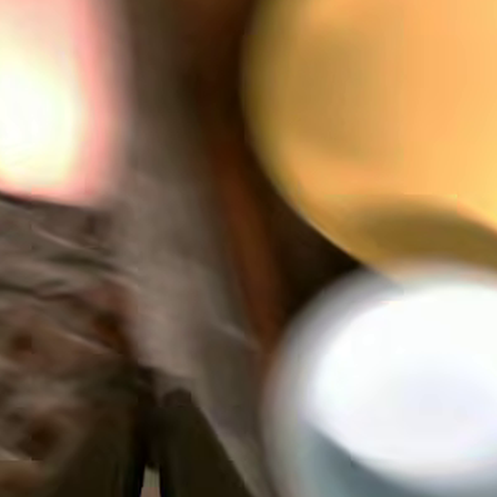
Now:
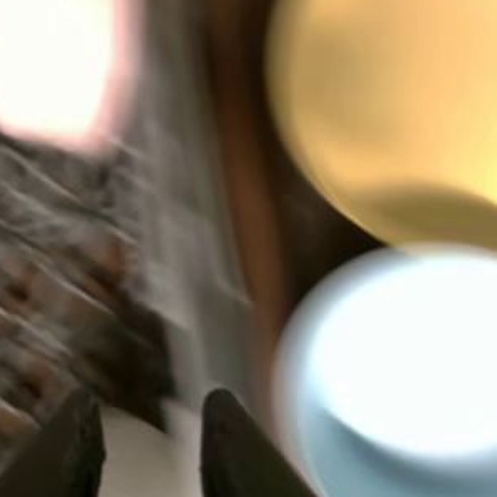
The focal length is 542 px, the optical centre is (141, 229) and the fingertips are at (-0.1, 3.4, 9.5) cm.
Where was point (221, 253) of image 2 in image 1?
[223, 297]
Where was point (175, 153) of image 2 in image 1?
[164, 196]
